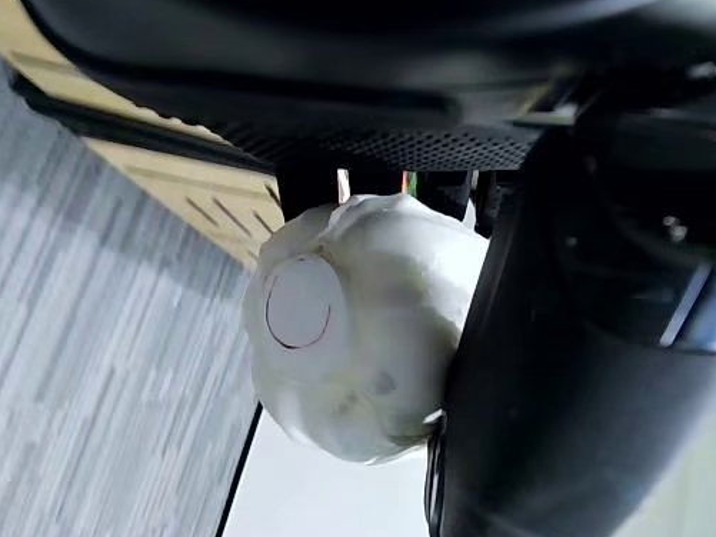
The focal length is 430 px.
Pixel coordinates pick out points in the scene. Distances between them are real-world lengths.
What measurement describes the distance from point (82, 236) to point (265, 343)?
117.7cm

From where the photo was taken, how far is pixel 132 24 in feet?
0.172

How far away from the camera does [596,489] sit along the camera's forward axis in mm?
55

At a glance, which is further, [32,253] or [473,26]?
[32,253]

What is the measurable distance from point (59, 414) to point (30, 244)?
45.4 cm

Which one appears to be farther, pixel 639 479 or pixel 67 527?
pixel 67 527

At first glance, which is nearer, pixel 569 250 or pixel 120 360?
pixel 569 250

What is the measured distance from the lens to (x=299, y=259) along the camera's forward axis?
0.101 m

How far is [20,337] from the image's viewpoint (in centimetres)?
100.1

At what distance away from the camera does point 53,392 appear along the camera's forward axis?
1114mm

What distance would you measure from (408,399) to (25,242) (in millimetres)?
1117

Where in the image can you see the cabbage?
[350, 320]

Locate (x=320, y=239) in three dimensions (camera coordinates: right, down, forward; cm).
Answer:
(-0.8, -0.7, 10.3)

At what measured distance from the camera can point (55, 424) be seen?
1.140 m

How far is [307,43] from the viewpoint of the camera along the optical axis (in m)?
0.048

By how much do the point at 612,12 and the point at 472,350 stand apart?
42 millimetres

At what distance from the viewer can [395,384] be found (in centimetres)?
8.4

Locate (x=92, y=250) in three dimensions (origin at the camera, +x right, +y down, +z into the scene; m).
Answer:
(-0.640, -0.039, 1.141)
